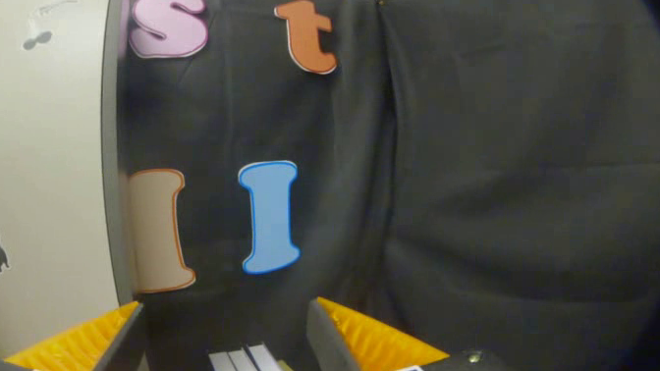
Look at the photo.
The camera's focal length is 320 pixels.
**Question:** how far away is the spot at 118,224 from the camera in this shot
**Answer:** It's 25.4cm away.

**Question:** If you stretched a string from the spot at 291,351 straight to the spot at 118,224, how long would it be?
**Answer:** Roughly 73.8cm.

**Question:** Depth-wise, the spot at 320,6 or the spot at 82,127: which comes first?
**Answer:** Looks like the spot at 82,127.

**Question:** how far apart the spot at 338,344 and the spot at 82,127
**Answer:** The distance is about 30.4cm.

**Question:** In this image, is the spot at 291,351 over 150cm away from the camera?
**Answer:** No.

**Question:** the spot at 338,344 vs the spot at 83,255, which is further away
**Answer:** The spot at 83,255 sits farther back.

